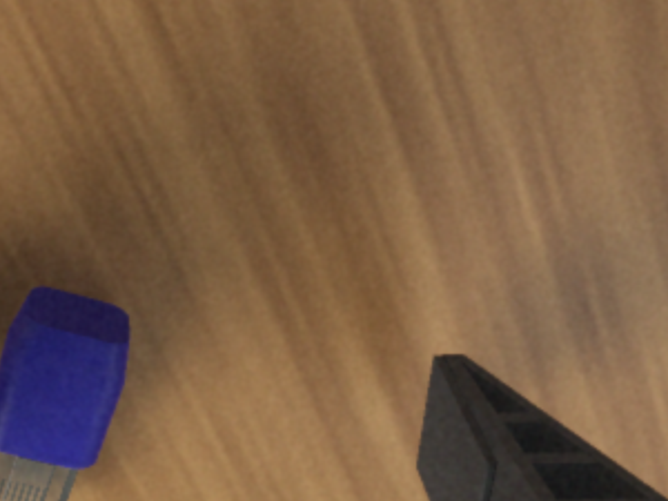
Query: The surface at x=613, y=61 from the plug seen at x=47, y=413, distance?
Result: About 8 cm
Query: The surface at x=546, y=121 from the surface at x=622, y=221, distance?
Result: About 2 cm
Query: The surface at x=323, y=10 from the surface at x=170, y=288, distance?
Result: About 4 cm
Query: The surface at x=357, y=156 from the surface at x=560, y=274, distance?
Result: About 3 cm
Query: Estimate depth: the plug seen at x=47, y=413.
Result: About 12 cm
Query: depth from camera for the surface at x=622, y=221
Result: About 13 cm
